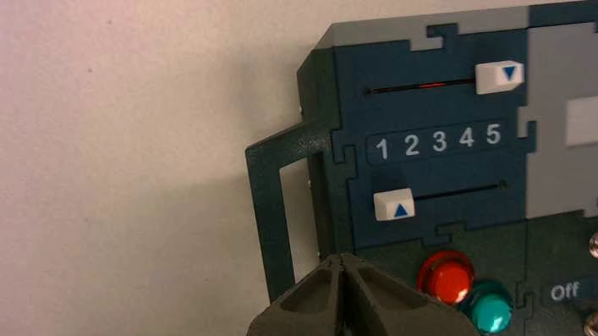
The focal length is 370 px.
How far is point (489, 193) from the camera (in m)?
0.200
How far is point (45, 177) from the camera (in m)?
0.242
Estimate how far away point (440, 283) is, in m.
0.198
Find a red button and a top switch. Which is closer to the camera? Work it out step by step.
Red button: pixel (446, 275), depth ≈ 19.8 cm
Top switch: pixel (498, 75), depth ≈ 17.4 cm
Compare the depths: 17.4 < 19.8
Closer: top switch
